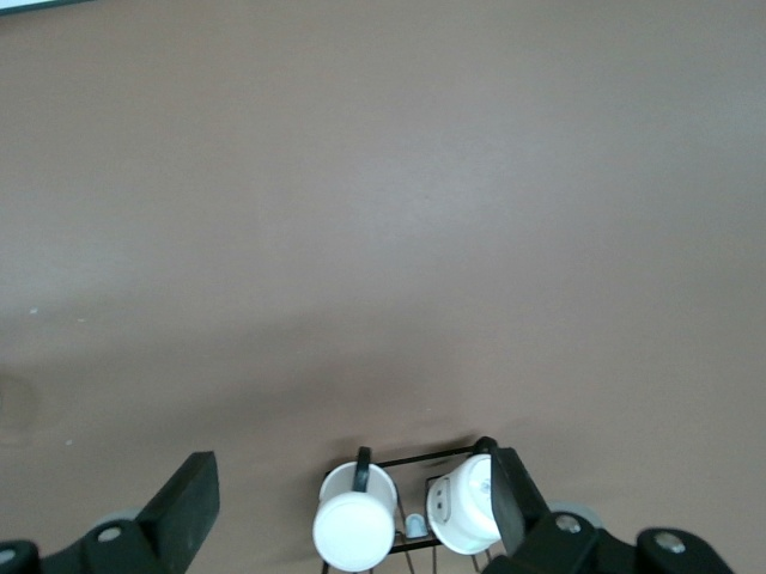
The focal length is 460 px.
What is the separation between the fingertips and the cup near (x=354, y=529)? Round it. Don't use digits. Forty centimetres.
